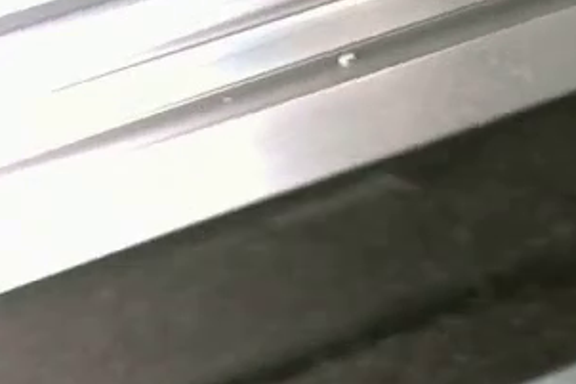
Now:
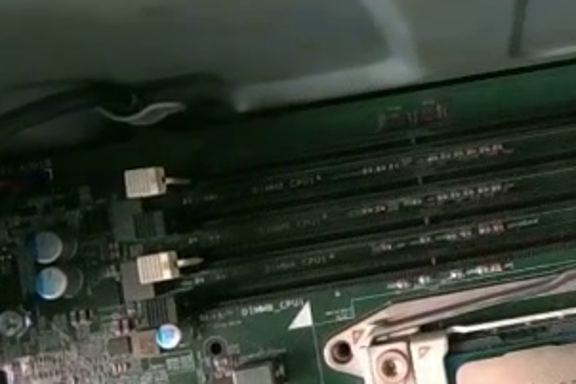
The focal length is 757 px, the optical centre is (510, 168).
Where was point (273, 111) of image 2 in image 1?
hidden
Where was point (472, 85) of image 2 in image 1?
hidden
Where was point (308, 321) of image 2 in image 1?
out of view
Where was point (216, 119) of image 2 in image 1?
hidden
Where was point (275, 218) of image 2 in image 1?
out of view
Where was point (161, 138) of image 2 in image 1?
out of view
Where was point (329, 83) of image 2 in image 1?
hidden
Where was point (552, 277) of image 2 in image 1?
out of view
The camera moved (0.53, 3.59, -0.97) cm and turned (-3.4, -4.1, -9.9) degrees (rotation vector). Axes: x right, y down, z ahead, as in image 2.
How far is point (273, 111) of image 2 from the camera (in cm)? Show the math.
Match in image 1: hidden, so can't triangulate
Depth by eye: about 19.7 cm
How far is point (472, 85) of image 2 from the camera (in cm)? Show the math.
Match in image 1: hidden, so can't triangulate
Depth by eye: about 19.8 cm
